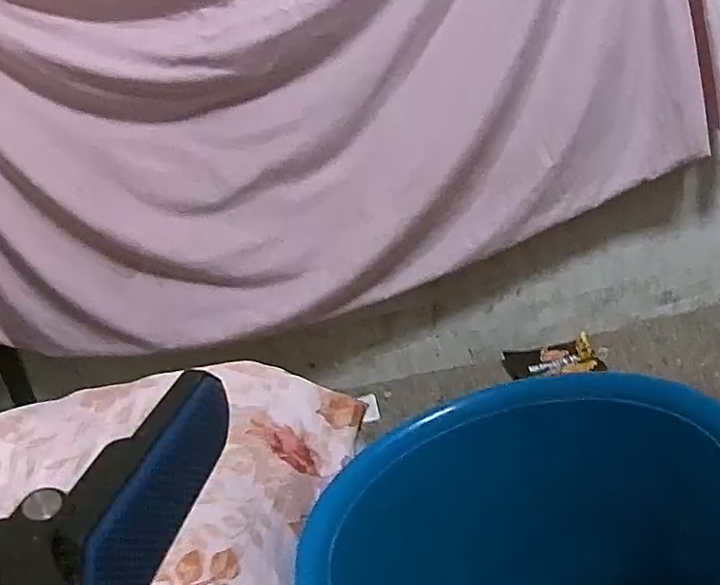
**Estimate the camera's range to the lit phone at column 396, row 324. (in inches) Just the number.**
No lit phone in this image.

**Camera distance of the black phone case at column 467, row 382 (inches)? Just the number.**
No black phone case in view.

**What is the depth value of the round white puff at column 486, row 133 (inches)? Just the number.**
Can't see any round white puff.

